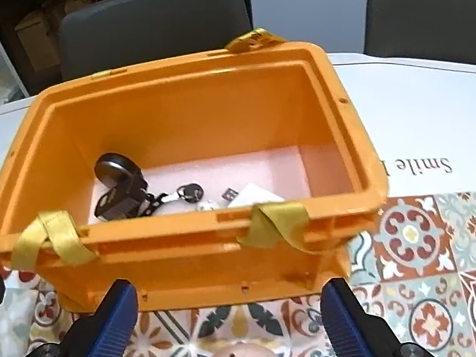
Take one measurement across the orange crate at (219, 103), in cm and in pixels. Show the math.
Real span ≈ 23.3 cm
Opposite edges: (164, 59), (195, 307)
Span in pixels = sqrt((195 - 164)^2 + (307 - 59)^2) = 250 px
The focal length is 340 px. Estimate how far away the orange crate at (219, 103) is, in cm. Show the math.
Distance = focal length * real span / span in pixels = 340 * 23.3 / 250 = 31.7 cm
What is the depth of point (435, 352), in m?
0.250
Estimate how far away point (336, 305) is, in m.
0.106
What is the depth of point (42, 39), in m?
0.987
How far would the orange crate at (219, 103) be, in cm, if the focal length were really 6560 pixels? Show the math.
Distance = focal length * real span / span in pixels = 6560 * 23.3 / 250 = 611.4 cm
